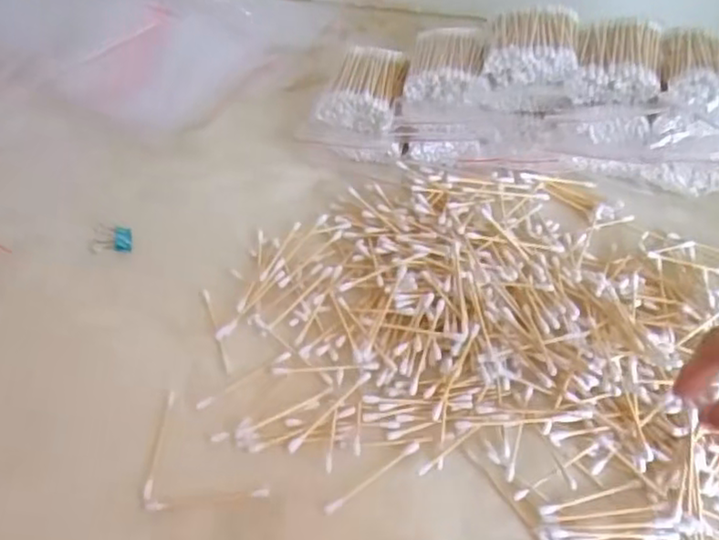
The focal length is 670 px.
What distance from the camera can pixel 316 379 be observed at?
1.384 ft

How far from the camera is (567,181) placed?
52.8 centimetres

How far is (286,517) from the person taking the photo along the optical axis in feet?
1.213

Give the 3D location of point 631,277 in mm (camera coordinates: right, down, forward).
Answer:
(186, 5, 455)

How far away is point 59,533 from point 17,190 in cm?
27.5

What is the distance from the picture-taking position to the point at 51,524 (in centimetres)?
36.4

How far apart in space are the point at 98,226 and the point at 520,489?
1.136 ft

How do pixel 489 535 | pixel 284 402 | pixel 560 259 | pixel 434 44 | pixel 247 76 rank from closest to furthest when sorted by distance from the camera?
1. pixel 489 535
2. pixel 284 402
3. pixel 560 259
4. pixel 434 44
5. pixel 247 76

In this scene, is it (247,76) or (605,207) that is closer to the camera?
(605,207)

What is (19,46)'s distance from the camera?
602 millimetres

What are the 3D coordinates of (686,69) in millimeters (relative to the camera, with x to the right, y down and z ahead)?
(224, -137, 457)

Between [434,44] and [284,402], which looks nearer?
[284,402]

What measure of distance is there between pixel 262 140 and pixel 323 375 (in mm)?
227

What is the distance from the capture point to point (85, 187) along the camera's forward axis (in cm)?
51.7

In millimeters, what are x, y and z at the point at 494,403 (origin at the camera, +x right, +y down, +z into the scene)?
(83, 82, 412)

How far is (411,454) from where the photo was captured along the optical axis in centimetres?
39.3

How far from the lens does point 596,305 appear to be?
448 millimetres

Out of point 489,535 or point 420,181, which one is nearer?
point 489,535

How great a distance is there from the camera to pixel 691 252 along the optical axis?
48.4 cm

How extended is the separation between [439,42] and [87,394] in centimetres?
35.9

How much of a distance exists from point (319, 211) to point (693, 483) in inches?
12.01

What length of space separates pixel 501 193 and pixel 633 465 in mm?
224

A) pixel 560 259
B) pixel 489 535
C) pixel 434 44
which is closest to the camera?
pixel 489 535
